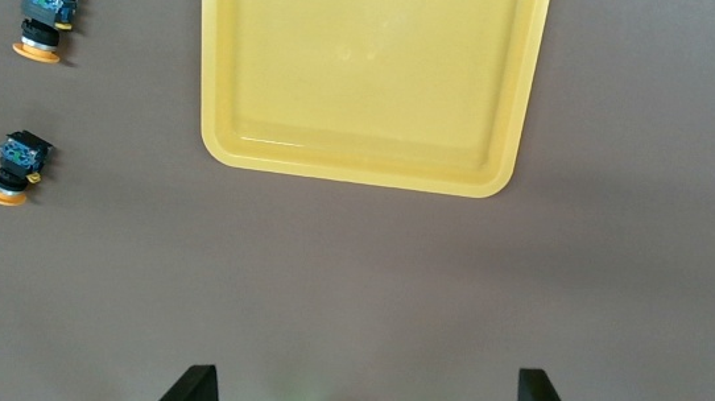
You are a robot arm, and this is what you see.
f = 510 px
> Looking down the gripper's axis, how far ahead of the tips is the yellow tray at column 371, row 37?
About 389 millimeters along the axis.
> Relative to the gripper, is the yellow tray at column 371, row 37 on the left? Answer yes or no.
Yes.
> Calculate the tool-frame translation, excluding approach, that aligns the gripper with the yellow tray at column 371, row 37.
You'd move 24 millimeters to the left and 179 millimeters up.
